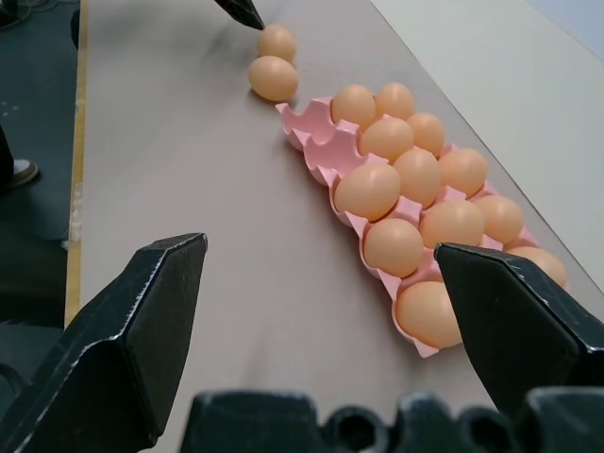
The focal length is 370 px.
Looking at the spot at pixel x=80, y=250 and the spot at pixel x=313, y=119, what sits nearer the lens is the spot at pixel x=80, y=250.
The Euclidean distance from the spot at pixel x=430, y=293 to the carton at x=325, y=142 measures 15 centimeters.
Comparing the carton at x=325, y=142 and the spot at pixel x=254, y=301, the more distant object is the carton at x=325, y=142.
The picture puts the spot at pixel x=506, y=326 at a depth of 7 centimeters.
The distance between the lens and the spot at pixel x=312, y=275 is 25 centimeters.
The direct distance between the spot at pixel x=121, y=176 and the spot at pixel x=254, y=301 works out to 14 centimeters.
Out of the spot at pixel x=430, y=293 and the spot at pixel x=121, y=176, closest to the camera is the spot at pixel x=430, y=293.
